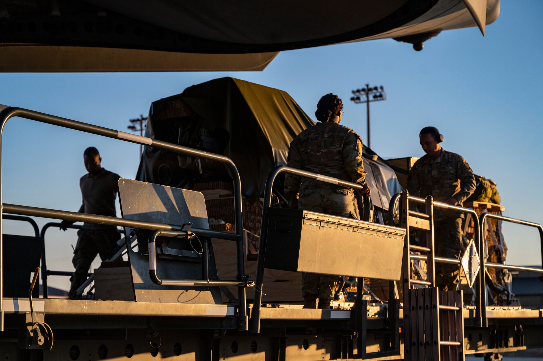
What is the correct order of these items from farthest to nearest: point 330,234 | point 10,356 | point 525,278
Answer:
point 525,278 > point 330,234 > point 10,356

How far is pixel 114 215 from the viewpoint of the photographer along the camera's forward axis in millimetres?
8545

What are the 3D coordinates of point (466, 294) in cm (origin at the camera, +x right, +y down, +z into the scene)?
(274, 161, 925)

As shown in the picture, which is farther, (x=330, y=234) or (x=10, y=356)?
(x=330, y=234)

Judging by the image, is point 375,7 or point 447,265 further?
point 447,265

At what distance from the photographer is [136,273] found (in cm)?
404

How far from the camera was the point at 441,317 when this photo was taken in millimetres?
5755

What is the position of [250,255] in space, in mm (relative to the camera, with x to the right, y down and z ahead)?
(-218, 757, 6660)

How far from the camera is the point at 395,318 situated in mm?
5667

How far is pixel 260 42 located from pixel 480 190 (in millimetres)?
5014

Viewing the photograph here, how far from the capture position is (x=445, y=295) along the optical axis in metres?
5.78

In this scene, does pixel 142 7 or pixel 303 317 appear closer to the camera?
pixel 303 317

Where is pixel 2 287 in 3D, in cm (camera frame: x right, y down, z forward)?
(-125, 50, 305)

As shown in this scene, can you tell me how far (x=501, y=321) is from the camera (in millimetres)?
7319

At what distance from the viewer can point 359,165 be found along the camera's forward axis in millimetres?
5554

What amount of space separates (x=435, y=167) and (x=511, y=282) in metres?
3.86

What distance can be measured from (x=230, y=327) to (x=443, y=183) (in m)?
4.24

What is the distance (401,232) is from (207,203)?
252 cm

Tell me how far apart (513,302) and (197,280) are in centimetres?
758

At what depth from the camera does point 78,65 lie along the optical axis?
7.00 m

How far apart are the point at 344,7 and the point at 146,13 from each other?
6.13 ft

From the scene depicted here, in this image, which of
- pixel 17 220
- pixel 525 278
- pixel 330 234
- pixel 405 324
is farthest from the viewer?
pixel 525 278

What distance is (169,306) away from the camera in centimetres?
385
